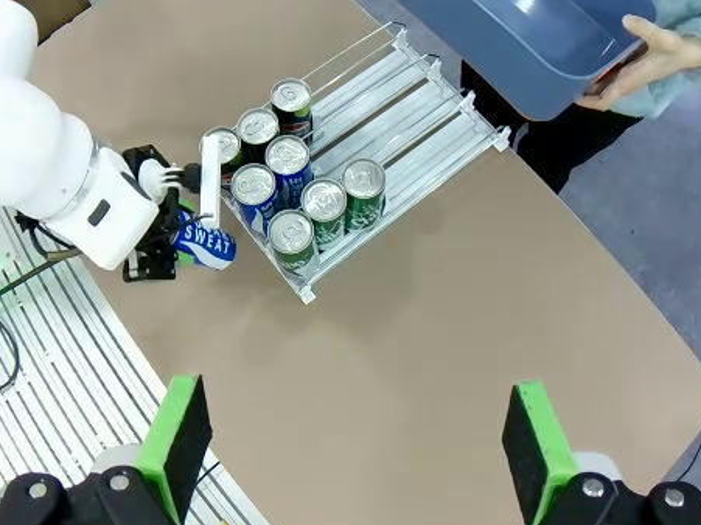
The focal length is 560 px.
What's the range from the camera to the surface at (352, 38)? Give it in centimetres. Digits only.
84.8
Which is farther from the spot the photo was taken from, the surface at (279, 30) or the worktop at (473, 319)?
surface at (279, 30)
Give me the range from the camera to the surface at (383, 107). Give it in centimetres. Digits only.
81.3
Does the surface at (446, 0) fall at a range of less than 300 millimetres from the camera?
No.
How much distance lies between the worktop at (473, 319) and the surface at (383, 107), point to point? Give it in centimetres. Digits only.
33.8
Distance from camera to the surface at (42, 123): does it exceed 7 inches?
Yes.
